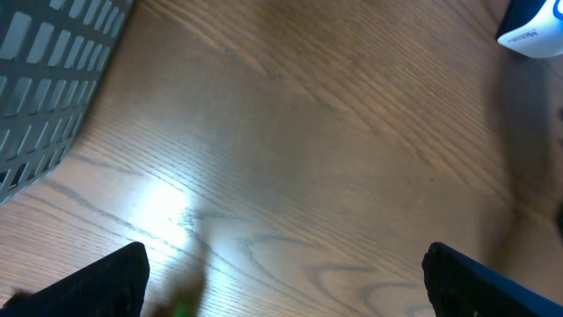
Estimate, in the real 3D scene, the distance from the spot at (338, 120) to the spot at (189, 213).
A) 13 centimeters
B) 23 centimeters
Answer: B
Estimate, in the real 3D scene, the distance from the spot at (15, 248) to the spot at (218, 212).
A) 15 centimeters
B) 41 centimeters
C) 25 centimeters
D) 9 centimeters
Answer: C
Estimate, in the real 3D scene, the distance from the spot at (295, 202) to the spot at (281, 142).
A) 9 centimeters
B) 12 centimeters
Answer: A
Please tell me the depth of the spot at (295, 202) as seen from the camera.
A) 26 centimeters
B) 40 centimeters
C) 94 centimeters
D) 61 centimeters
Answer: B
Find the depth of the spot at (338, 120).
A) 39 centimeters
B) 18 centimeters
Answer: A
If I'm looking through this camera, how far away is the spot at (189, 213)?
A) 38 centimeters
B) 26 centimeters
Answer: A
